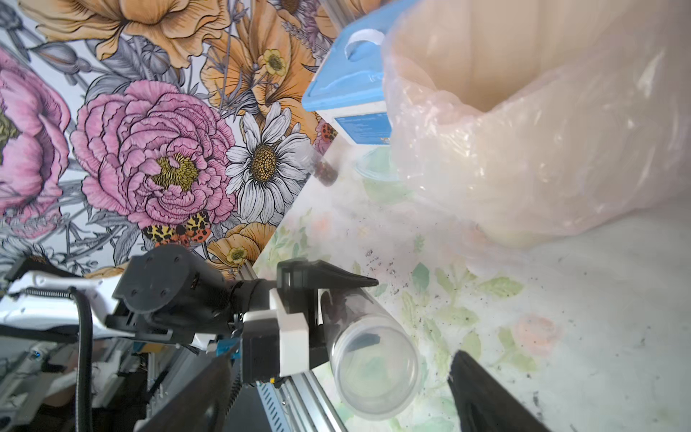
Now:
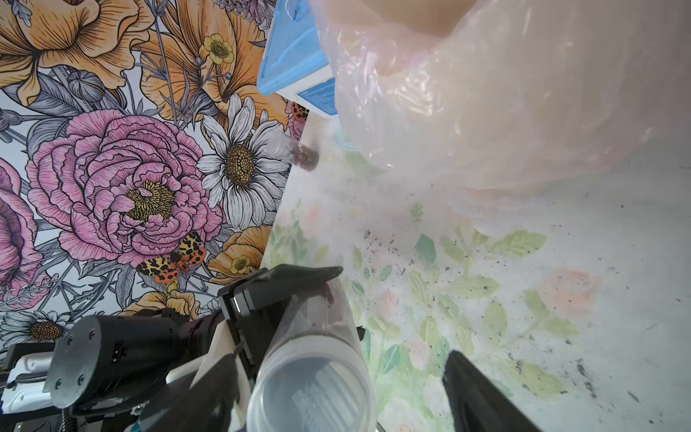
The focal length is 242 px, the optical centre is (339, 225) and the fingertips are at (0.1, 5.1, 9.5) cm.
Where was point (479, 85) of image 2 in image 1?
[502, 147]
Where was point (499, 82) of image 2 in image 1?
[515, 148]
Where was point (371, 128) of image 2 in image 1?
[419, 156]
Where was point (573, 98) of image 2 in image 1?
[557, 173]
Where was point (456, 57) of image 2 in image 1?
[490, 126]
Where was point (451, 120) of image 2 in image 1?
[479, 164]
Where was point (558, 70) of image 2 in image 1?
[551, 152]
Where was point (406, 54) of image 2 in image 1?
[458, 115]
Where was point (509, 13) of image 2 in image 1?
[528, 109]
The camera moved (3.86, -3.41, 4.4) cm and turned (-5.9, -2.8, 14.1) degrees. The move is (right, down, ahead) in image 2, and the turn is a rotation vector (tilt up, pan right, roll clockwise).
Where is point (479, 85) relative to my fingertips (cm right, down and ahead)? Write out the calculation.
Same point in image 1: (502, 147)
Lens distortion: small
With the camera's turn undone = (502, 147) rotated by (5.9, 2.8, -14.1) degrees = (499, 73)
Disparity in x = 499 - 479 = 20 px
Pixels from centre = 499 - 339 = 160 px
Depth = (focal length * move right - pixels from centre * move ahead) / disparity = (242 * 3.86 - 160 * 4.4) / 20 = (934.12 - 704) / 20 = 230.12 / 20 = 11.5 cm
Right of the camera ~ 6.7 cm
Down from the camera ~ -6.2 cm
Offset = (right, down, depth) - fingertips = (6.7, -6.2, 11.5) - (0.1, 5.1, 9.5) = (6.6, -11.3, 2.0) cm
Would the fingertips close on that exact spot? no
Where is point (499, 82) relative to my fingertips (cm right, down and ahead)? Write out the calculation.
Same point in image 1: (515, 148)
Lens distortion: small, but non-square pixels can throw off triangulation
Depth ~ 10.6 cm
Right of the camera ~ 7.1 cm
Down from the camera ~ -5.9 cm
Offset = (right, down, depth) - fingertips = (7.1, -5.9, 10.6) - (0.1, 5.1, 9.5) = (7.0, -11.0, 1.1) cm
Would the fingertips close on that exact spot? no
